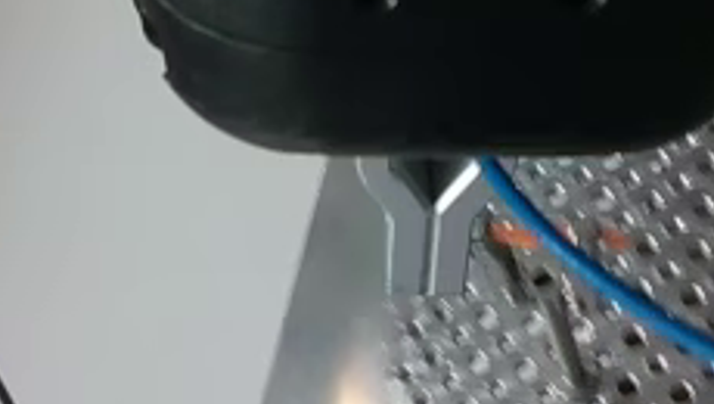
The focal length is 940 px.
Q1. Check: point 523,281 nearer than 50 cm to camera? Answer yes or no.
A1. yes

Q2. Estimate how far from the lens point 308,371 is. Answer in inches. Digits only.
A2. 16.4

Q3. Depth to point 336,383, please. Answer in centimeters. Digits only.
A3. 40.9

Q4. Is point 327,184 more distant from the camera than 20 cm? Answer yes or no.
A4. yes

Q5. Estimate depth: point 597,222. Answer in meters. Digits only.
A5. 0.403

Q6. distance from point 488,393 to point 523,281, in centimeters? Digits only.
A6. 5.0

